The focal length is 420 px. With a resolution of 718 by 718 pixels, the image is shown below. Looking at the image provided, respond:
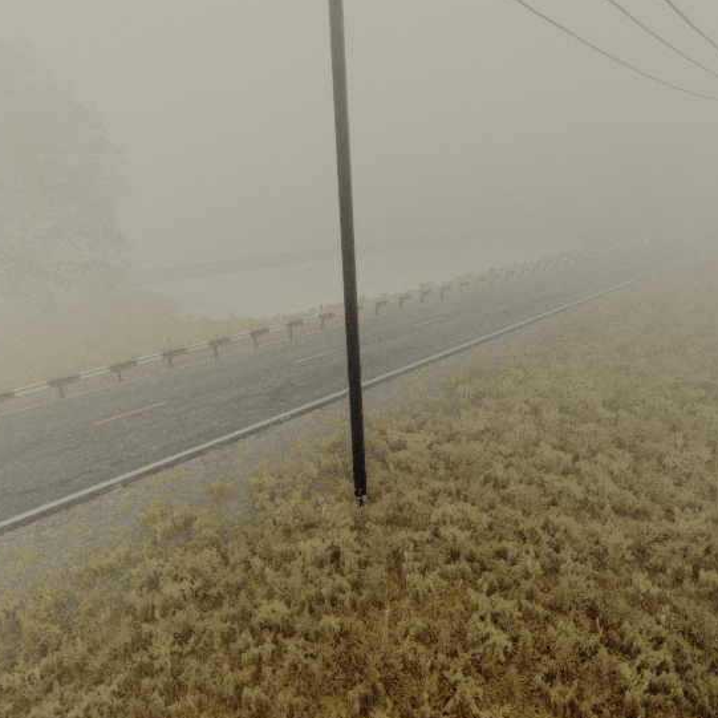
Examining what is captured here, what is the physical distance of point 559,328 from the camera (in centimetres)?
1985

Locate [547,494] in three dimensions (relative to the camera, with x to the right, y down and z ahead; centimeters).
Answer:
(408, 292, 913)

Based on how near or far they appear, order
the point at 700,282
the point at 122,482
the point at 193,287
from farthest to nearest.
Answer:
the point at 193,287
the point at 700,282
the point at 122,482

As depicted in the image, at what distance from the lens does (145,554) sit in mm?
8487

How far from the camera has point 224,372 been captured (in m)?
17.4

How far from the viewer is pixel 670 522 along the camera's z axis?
8.45 metres

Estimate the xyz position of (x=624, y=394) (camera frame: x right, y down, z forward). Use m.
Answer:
(8.51, 1.14, 13.47)

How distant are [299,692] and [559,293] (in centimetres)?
2744

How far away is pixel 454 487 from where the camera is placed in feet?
33.0

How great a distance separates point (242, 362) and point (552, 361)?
12.7m

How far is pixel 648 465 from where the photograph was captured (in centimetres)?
1034

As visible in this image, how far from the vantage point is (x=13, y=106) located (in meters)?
26.0

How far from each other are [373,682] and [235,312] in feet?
89.3

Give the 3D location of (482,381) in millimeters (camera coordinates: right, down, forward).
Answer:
(4239, 770, 14475)

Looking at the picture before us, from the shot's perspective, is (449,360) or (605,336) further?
(605,336)

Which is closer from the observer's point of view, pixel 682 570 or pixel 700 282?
pixel 682 570

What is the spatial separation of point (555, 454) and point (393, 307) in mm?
17926

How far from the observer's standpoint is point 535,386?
14822mm

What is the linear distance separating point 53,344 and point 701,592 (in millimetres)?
27956

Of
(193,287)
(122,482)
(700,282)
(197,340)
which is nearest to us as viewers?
(122,482)

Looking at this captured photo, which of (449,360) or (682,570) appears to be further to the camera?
(449,360)

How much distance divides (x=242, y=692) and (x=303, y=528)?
132 inches

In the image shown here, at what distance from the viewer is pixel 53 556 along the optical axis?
8753 mm
